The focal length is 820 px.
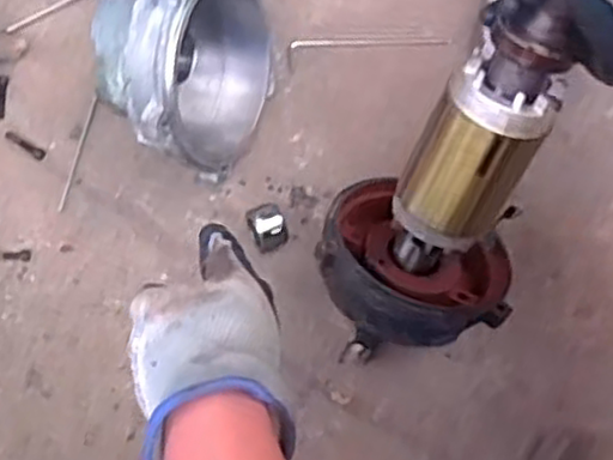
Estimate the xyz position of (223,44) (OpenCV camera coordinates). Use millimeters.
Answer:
(-87, -189, 855)

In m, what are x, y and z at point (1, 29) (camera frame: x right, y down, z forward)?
(-0.343, -0.226, 0.909)

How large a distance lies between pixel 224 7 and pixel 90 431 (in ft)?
1.44

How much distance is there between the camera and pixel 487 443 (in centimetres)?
82.6

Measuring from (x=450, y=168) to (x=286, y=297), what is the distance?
265 mm

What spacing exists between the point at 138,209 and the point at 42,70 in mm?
191

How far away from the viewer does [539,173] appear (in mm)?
916

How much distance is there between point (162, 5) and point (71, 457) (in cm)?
43.4

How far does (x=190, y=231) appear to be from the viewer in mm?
850

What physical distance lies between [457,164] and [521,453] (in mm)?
357

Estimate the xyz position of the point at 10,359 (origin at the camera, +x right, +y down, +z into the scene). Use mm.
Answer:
(-299, 131, 795)

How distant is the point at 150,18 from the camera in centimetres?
72.3

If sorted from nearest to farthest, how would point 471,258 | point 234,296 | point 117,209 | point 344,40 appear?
point 234,296 < point 471,258 < point 117,209 < point 344,40

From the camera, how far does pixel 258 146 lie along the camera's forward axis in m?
0.89

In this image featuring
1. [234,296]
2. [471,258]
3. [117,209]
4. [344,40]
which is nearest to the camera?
[234,296]

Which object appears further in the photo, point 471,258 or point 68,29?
point 68,29

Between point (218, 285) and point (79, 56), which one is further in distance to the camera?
point (79, 56)

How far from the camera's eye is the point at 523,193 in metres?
0.91

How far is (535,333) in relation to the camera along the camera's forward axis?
2.857 ft

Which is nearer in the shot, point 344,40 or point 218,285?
point 218,285

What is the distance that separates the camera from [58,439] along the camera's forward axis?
77.9 cm

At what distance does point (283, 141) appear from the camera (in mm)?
900
